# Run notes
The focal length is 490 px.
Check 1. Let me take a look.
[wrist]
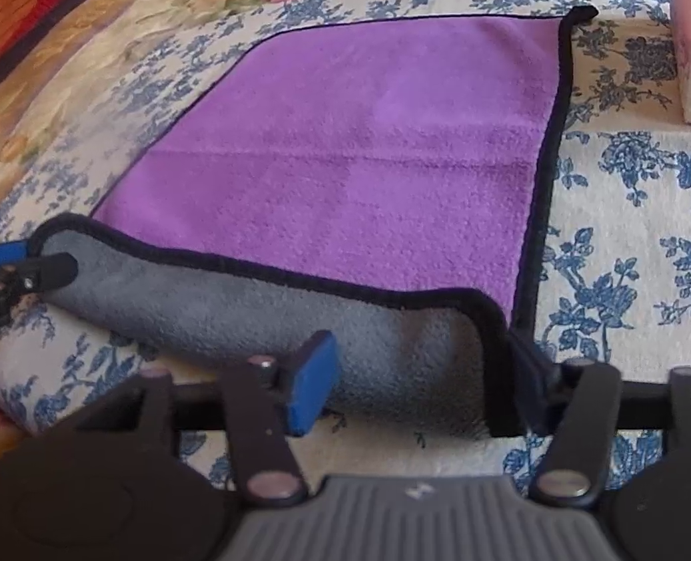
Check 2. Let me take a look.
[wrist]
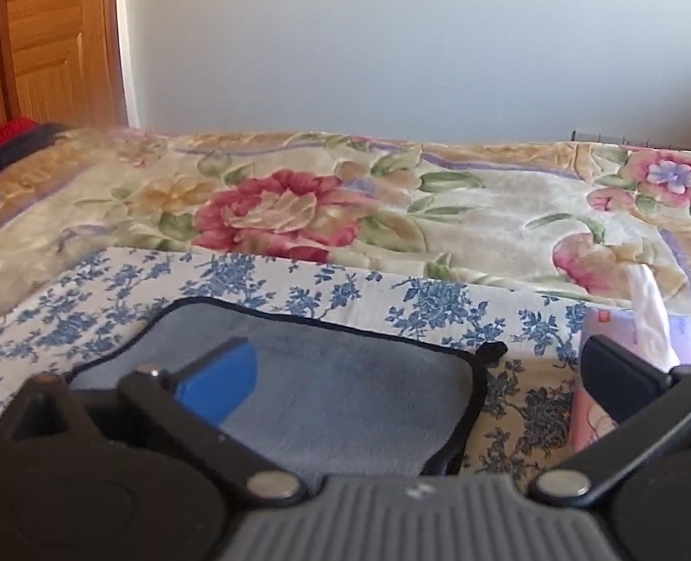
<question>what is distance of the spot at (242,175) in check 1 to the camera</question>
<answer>28.0 cm.</answer>
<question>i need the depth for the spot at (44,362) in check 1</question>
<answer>24.0 cm.</answer>
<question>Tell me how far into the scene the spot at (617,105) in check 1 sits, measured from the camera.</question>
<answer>23.4 cm.</answer>
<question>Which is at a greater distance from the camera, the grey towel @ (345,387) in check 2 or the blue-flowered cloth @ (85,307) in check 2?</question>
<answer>The blue-flowered cloth.</answer>
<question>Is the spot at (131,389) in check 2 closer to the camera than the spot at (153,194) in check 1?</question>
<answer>Yes.</answer>
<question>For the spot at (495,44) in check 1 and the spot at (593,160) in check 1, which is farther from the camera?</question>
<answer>The spot at (495,44) in check 1.</answer>
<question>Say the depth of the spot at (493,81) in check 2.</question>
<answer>139.3 cm.</answer>
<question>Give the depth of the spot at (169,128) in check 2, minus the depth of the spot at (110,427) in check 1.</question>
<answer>181.1 cm.</answer>
